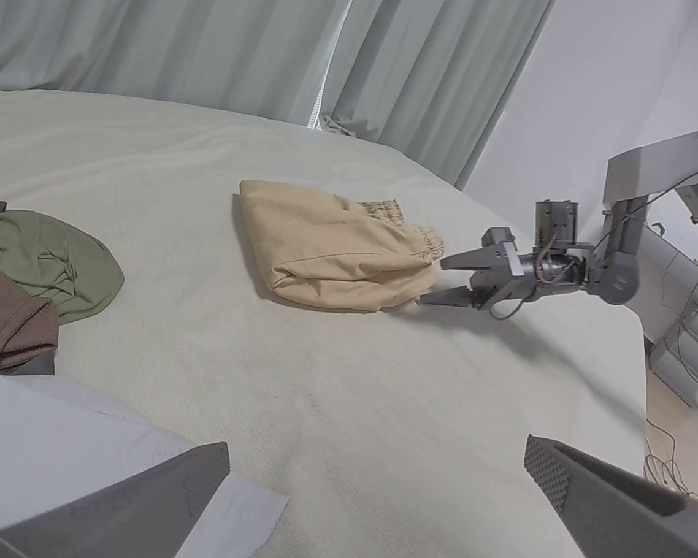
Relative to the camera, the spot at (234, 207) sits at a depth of 44 cm.
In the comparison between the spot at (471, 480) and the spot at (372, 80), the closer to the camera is the spot at (471, 480).
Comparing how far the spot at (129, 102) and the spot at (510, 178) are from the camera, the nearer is the spot at (129, 102).
